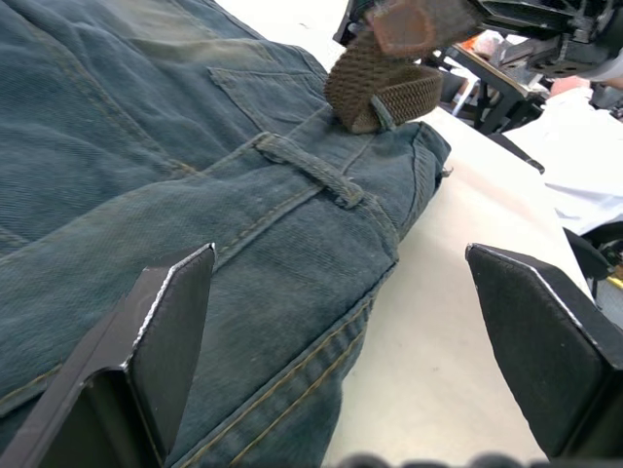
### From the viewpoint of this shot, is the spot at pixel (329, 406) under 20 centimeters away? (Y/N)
Y.

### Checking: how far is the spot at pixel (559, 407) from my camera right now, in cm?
About 6.6 centimeters.

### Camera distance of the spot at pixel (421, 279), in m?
About 0.213 meters.

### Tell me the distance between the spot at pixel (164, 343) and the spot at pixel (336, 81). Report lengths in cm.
About 22.9 centimeters.

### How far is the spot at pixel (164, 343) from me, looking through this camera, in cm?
About 6.9 centimeters.

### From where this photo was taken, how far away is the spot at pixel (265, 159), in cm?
About 20.2 centimeters.

